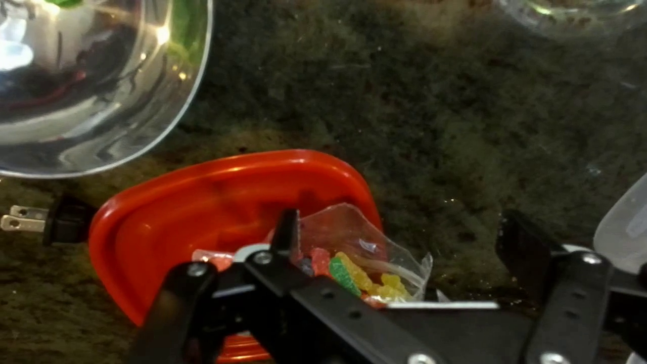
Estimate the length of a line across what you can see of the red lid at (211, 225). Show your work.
True size ≈ 14.4 cm
Opposite edges: (96, 271), (354, 169)
Apparent size = √((354 − 96)² + (271 − 169)²) = 277 px
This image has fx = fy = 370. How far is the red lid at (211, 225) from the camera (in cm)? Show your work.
Distance = focal length × true size ÷ apparent size = 370 × 14.4 ÷ 277 = 19.2 cm
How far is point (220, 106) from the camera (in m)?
0.174
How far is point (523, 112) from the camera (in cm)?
18.6
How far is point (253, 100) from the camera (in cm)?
17.4
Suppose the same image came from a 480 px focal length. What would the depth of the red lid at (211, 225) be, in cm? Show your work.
Distance = focal length × true size ÷ apparent size = 480 × 14.4 ÷ 277 = 25.0 cm
